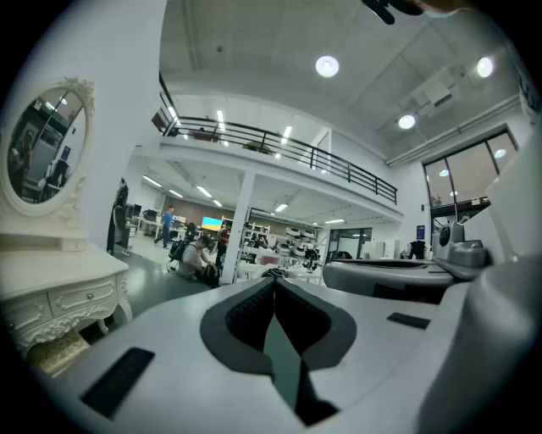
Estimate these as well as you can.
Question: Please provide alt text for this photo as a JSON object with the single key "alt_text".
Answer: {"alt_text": "Wide-angle view from a gripper camera of a large white indoor workspace with an upper balcony, a vanity on the left and people in the background."}

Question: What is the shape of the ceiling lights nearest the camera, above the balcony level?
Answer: The nearest ceiling lights are round.

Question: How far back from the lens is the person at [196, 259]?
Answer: 2.02 m

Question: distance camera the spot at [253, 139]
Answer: 3.01 m

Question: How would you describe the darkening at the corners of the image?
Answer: Strong, rounded black vignetting.

